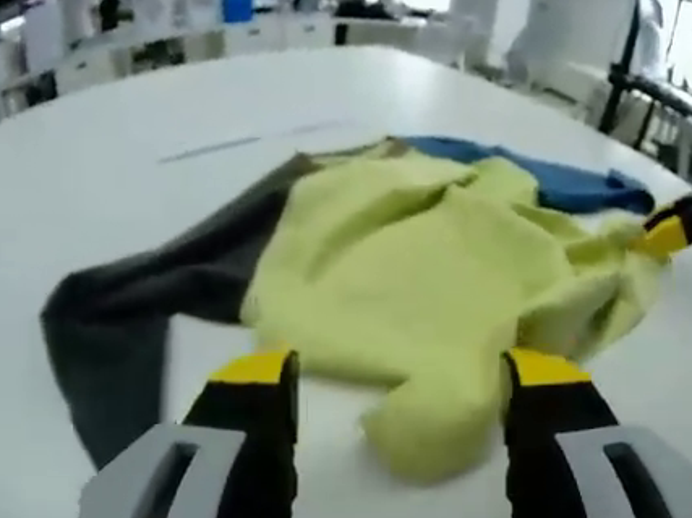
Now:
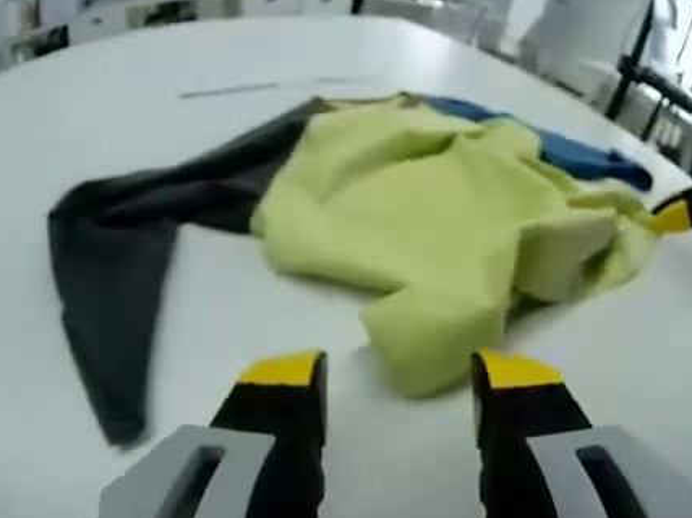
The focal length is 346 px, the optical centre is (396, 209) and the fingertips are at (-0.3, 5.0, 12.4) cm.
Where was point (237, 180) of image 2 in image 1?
[223, 264]
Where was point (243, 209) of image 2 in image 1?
[232, 298]
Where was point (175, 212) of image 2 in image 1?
[164, 304]
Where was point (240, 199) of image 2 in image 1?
[227, 288]
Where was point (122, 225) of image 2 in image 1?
[114, 321]
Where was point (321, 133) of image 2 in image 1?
[305, 201]
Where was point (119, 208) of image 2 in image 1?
[109, 301]
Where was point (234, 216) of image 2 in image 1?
[222, 305]
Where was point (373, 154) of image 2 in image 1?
[360, 220]
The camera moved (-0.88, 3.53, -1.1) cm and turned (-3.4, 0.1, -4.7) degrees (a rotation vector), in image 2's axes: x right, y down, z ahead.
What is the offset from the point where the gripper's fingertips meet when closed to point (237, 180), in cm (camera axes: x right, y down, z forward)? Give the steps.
Same point in image 1: (223, 264)
Lens distortion: too large to triangulate
Depth ≈ 22.5 cm
Right of the camera ≈ -11.2 cm
Down from the camera ≈ -2.0 cm
Offset = (right, down, depth) − fingertips = (-11.2, -2.0, 22.5) − (-0.3, 5.0, 12.4) = (-10.9, -7.0, 10.1) cm
Between the fingers? no
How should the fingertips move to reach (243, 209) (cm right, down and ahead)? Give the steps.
Same point in image 1: (232, 298)
Lens distortion: too large to triangulate
Depth ≈ 20.7 cm
Right of the camera ≈ -9.8 cm
Down from the camera ≈ 0.0 cm
Offset = (right, down, depth) − fingertips = (-9.8, 0.0, 20.7) − (-0.3, 5.0, 12.4) = (-9.5, -5.0, 8.3) cm
Between the fingers? no
